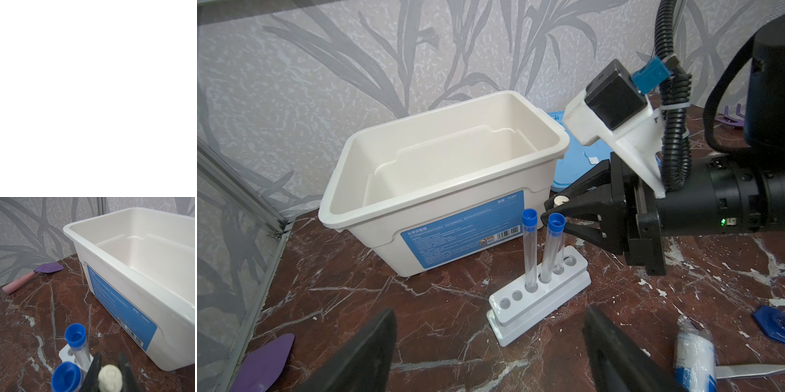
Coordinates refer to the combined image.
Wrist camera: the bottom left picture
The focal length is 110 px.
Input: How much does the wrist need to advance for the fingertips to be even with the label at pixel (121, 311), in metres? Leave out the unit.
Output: 0.108
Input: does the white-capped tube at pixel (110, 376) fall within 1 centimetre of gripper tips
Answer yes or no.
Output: no
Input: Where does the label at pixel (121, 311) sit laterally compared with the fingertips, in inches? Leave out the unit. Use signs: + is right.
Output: +1.1
